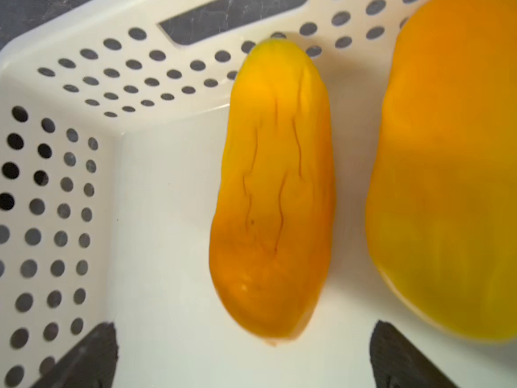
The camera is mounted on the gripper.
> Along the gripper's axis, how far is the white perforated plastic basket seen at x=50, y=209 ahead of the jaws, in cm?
7.4 centimeters
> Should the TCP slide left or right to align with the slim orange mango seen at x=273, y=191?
right
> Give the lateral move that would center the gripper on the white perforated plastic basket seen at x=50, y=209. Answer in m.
0.104 meters to the left
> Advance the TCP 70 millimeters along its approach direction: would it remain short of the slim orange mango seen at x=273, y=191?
no
